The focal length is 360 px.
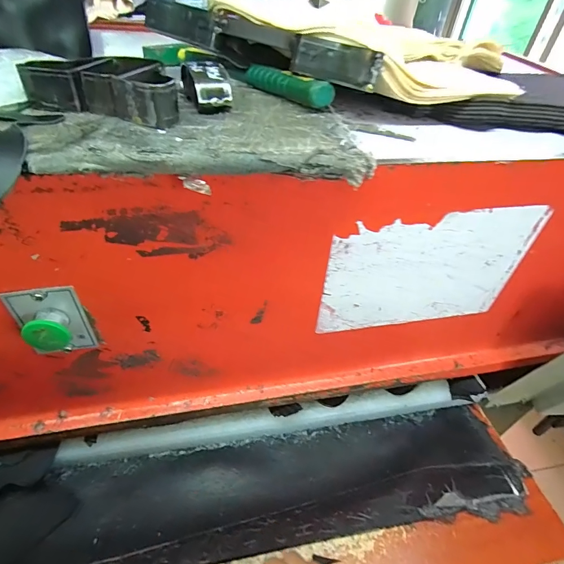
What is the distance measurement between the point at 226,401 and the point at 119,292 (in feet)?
0.72

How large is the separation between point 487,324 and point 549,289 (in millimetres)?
96

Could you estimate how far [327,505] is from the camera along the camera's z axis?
0.47 metres

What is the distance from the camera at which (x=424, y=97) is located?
1.210ft

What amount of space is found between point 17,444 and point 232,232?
0.38 meters

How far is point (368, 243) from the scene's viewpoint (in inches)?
14.68

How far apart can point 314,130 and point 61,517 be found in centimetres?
53.1

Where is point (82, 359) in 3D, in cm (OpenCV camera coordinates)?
(-21.7, 8.4, 39.5)

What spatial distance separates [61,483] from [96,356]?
0.21 meters

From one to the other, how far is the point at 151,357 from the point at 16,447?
8.09 inches

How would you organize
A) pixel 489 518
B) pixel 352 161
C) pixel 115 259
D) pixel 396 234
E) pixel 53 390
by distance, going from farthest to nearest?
pixel 489 518 → pixel 53 390 → pixel 396 234 → pixel 115 259 → pixel 352 161

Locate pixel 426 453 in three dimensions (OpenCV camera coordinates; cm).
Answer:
(21.3, 25.2, 53.5)

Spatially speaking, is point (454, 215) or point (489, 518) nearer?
point (454, 215)

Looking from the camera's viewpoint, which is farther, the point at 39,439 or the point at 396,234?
the point at 39,439

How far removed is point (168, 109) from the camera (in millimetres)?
297

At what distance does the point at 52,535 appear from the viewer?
0.43 meters

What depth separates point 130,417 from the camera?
467mm

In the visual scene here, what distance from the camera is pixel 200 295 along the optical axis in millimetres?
378

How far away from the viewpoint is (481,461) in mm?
524

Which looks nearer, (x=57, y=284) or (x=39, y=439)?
(x=57, y=284)

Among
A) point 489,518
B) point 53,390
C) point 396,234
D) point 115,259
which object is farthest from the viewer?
point 489,518

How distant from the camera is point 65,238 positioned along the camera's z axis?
0.30 m

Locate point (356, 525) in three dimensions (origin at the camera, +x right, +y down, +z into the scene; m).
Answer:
(0.092, 0.301, 0.450)
